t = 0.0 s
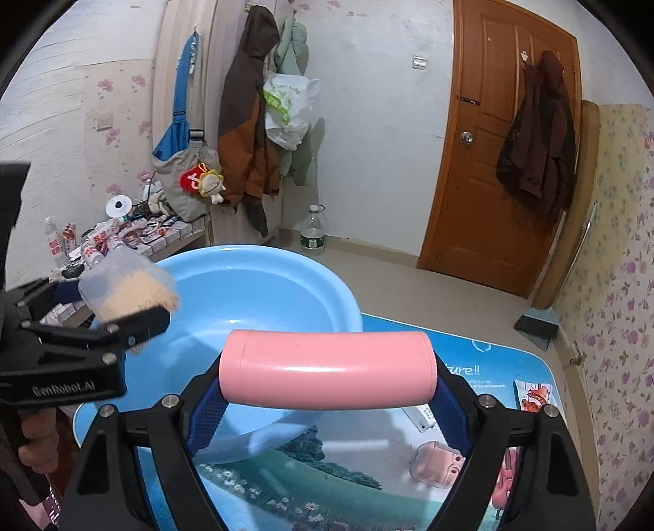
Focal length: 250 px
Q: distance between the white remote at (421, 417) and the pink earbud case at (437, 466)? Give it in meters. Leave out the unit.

0.057

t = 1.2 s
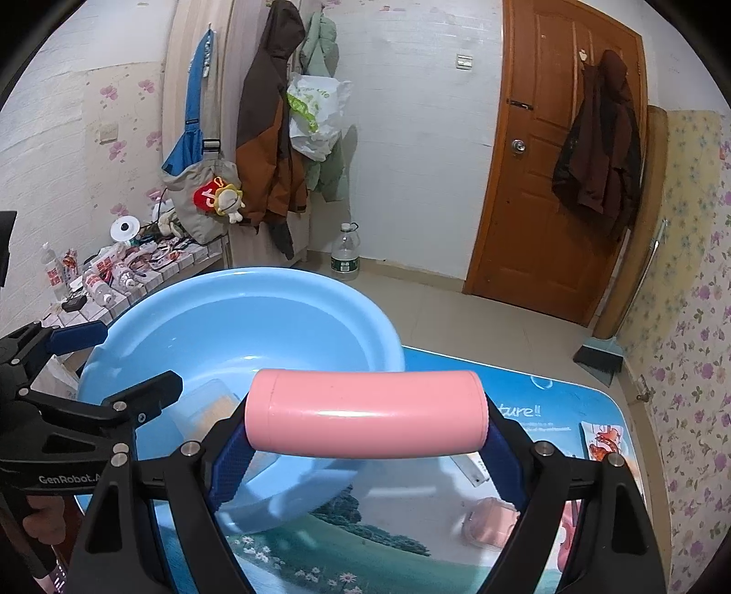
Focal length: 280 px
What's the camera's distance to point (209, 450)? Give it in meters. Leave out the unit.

0.067

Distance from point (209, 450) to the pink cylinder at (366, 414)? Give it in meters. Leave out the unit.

0.052

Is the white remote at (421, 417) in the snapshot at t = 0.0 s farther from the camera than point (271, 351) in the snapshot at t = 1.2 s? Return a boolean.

false

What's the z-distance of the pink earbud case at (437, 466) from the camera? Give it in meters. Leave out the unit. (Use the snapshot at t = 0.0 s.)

0.149

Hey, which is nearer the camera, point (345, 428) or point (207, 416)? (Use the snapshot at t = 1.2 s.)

point (345, 428)

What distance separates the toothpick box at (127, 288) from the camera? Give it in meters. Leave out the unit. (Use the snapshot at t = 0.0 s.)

0.129

